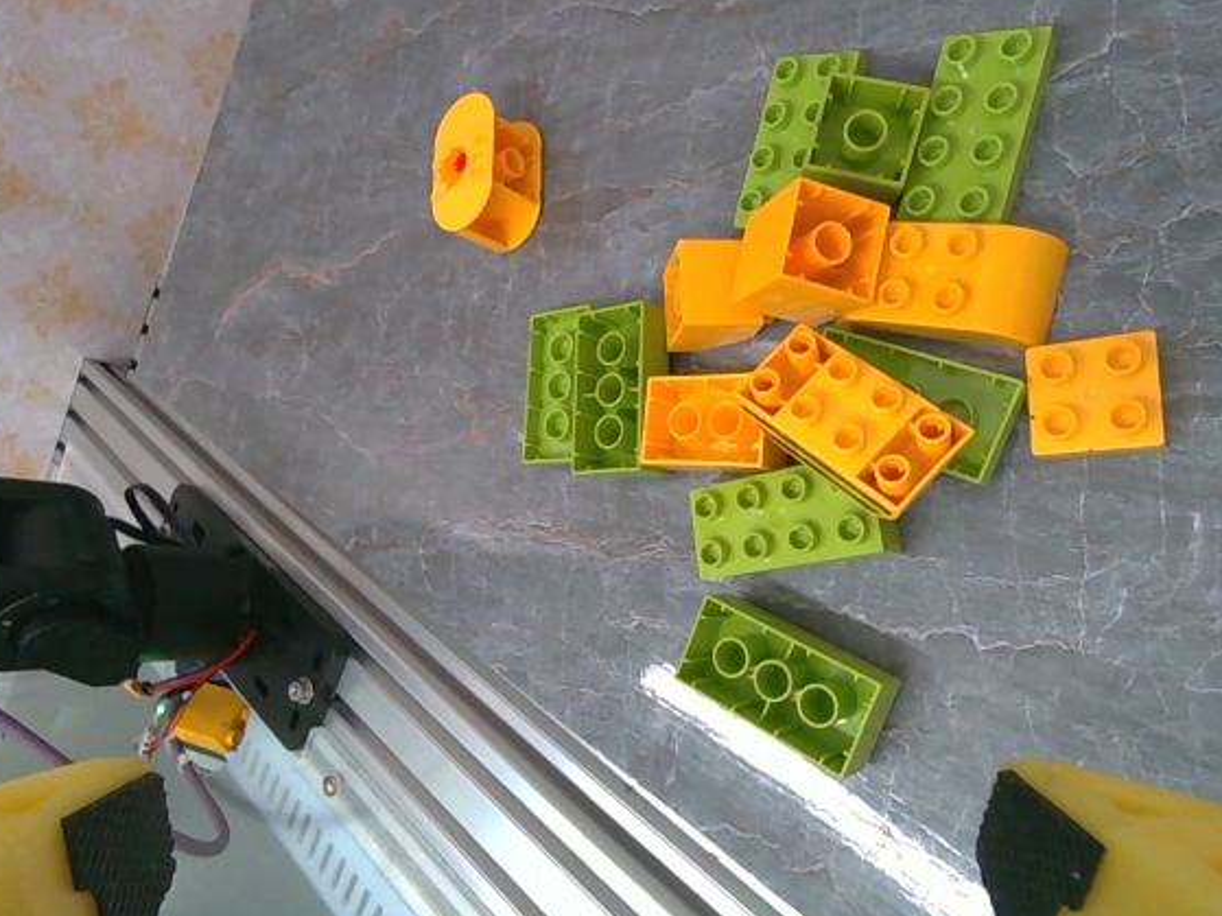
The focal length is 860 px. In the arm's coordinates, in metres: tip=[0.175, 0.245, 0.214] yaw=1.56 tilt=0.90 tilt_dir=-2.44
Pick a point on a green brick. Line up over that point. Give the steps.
Green brick: pixel (788, 680)
Going straight down, the gripper lands at: (1013, 695)
Error right in the picture ≈ -0.063 m
Error up in the picture ≈ 0.003 m
Picture right, in the arm's axes = (cos(yaw), sin(yaw)) = (cos(1.56), sin(1.56)) = (0.011, 1.000)
Picture up, in the arm's axes = (-sin(yaw), cos(yaw)) = (-1.000, 0.011)
Move = error right × picture right + error up × picture up = -0.063 × (0.011, 1.000) + 0.003 × (-1.000, 0.011) = (-0.004, -0.063) m
New position = tip + move = (0.175, 0.245) + (-0.004, -0.063) = (0.171, 0.182) m
Distance to move = √((-0.004)² + (-0.063)²) = 0.063 m
Already lined up (within 0.02 m)? 0.063 ≥ 0.02, so no
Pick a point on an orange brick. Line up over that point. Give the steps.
Orange brick: pixel (1094, 390)
Going straight down, the gripper lands at: (1013, 695)
Error right in the picture ≈ 0.030 m
Error up in the picture ≈ 0.083 m
Picture right, in the arm's axes = (cos(yaw), sin(yaw)) = (cos(1.56), sin(1.56)) = (0.011, 1.000)
Picture up, in the arm's axes = (-sin(yaw), cos(yaw)) = (-1.000, 0.011)
Move = error right × picture right + error up × picture up = 0.030 × (0.011, 1.000) + 0.083 × (-1.000, 0.011) = (-0.083, 0.031) m
New position = tip + move = (0.175, 0.245) + (-0.083, 0.031) = (0.092, 0.276) m
Distance to move = √((-0.083)² + 0.031²) = 0.089 m
Already lined up (within 0.02 m)? 0.089 ≥ 0.02, so no
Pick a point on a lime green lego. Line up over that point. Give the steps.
Lime green lego: pixel (796, 90)
Going straight down, the gripper lands at: (1013, 695)
Error right in the picture ≈ -0.048 m
Error up in the picture ≈ 0.207 m
Picture right, in the arm's axes = (cos(yaw), sin(yaw)) = (cos(1.56), sin(1.56)) = (0.011, 1.000)
Picture up, in the arm's axes = (-sin(yaw), cos(yaw)) = (-1.000, 0.011)
Move = error right × picture right + error up × picture up = -0.048 × (0.011, 1.000) + 0.207 × (-1.000, 0.011) = (-0.208, -0.046) m
New position = tip + move = (0.175, 0.245) + (-0.208, -0.046) = (-0.033, 0.199) m
Distance to move = √((-0.208)² + (-0.046)²) = 0.213 m
Already lined up (within 0.02 m)? 0.213 ≥ 0.02, so no
